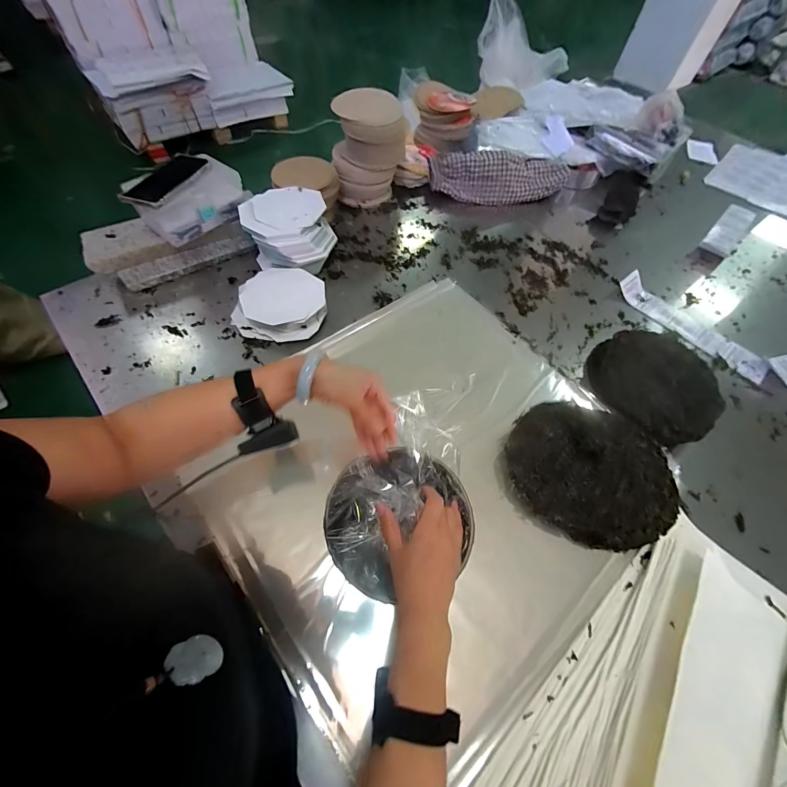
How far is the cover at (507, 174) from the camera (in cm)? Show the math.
Edges: (429, 177), (569, 177)
Physical size: about 36.5 cm
Size in pixels = 569 - 429 = 140 px
Focal length: about 350 px
Depth = focal length * physical size / size in pixels = 350 * 36.5 / 140 = 91.2 cm
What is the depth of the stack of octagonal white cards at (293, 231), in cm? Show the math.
Edges: (243, 229), (332, 229)
Physical size: about 18.5 cm
Size in pixels = 332 - 243 = 89 px
Depth = focal length * physical size / size in pixels = 350 * 18.5 / 89 = 72.8 cm
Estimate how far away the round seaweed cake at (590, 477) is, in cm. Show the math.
Edges: (502, 476), (673, 476)
Physical size: about 25.0 cm
Size in pixels = 673 - 502 = 171 px
Depth = focal length * physical size / size in pixels = 350 * 25.0 / 171 = 51.2 cm
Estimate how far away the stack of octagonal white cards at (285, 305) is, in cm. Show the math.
Edges: (231, 313), (327, 312)
Physical size: about 18.6 cm
Size in pixels = sqrt((327 - 231)^2 + (313 - 312)^2) = 96 px
Depth = focal length * physical size / size in pixels = 350 * 18.6 / 96 = 67.8 cm
